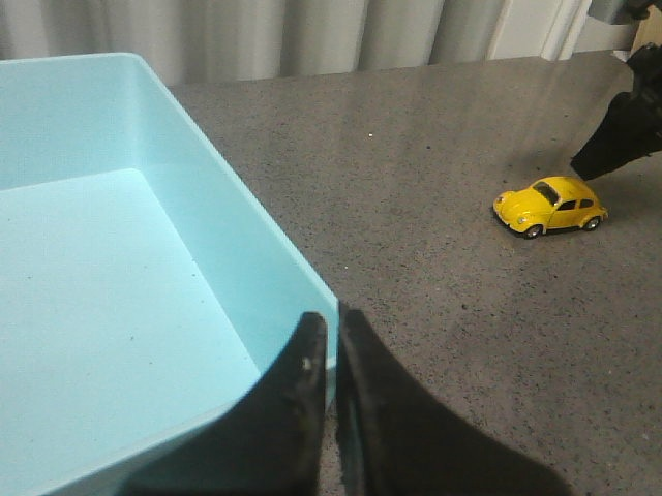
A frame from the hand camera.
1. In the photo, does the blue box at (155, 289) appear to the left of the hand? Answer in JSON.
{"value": true}
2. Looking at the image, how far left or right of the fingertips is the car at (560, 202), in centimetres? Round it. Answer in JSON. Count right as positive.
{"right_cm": 21}
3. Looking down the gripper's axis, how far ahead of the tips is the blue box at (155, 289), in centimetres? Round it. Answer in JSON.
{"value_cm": 20}
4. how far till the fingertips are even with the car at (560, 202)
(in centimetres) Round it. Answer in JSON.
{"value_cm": 33}
